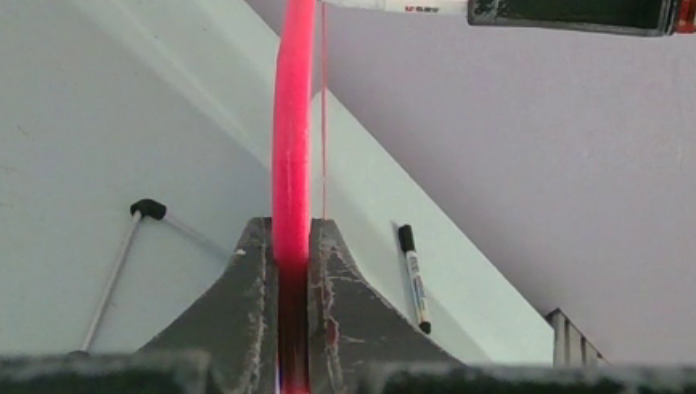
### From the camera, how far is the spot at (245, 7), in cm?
Roughly 85.3 cm.

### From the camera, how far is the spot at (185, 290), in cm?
Roughly 43.7 cm.

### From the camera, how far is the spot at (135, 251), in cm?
Roughly 42.6 cm.

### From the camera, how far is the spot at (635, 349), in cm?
Roughly 90.5 cm.

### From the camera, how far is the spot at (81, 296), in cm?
Roughly 37.4 cm.

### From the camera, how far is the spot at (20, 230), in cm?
Roughly 37.2 cm.

